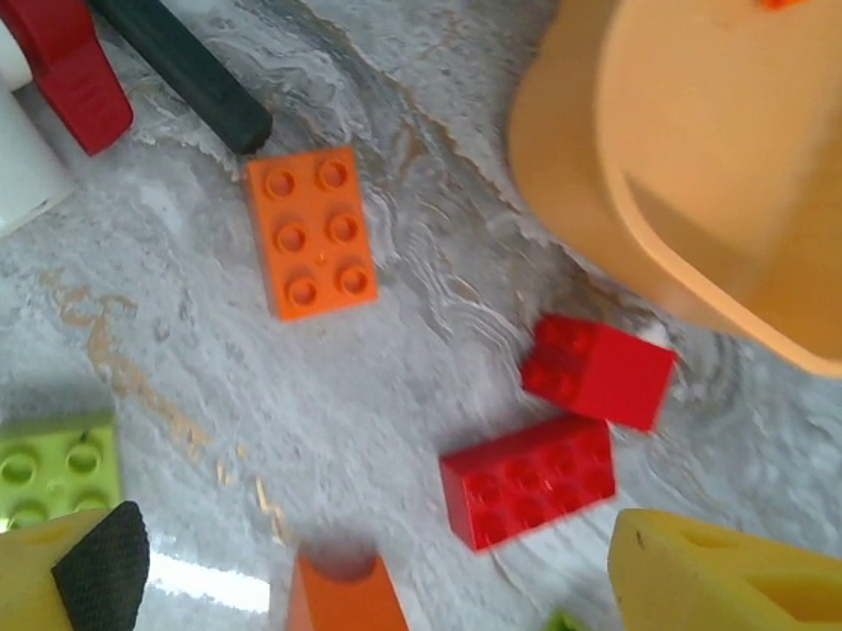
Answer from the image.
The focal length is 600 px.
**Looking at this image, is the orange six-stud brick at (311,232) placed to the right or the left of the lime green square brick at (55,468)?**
right

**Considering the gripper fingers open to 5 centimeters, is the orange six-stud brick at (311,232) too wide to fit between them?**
no

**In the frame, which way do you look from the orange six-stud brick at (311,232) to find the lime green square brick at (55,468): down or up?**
down

